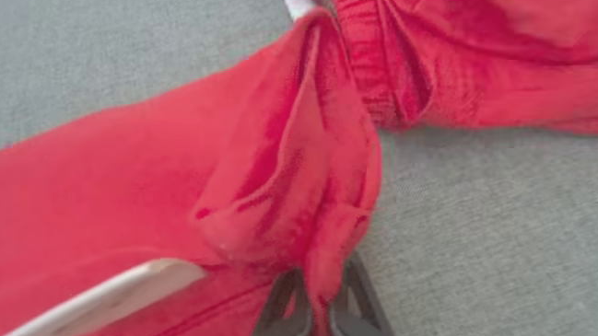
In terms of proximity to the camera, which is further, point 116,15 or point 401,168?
point 116,15

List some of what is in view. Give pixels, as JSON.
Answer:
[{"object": "small white label", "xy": [101, 303]}]

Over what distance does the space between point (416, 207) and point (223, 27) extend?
0.127 metres

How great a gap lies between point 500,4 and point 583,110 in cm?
4.6

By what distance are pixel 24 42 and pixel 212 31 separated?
0.305ft

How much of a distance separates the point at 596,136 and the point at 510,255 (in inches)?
2.46

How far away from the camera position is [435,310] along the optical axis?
0.433 ft

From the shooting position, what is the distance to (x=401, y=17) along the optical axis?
0.145 m

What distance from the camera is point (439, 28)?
143 mm

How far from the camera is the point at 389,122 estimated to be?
6.17 inches

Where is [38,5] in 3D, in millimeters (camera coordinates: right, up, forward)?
(-133, 81, 258)

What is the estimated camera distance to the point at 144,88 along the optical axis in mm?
204

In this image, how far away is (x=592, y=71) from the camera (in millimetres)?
147

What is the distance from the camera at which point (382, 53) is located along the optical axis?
0.492ft

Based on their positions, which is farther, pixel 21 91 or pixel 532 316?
pixel 21 91

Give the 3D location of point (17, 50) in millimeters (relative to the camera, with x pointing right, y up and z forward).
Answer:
(-131, 54, 234)

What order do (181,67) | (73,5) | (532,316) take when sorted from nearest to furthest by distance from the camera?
1. (532,316)
2. (181,67)
3. (73,5)

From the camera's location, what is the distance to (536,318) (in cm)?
12.7
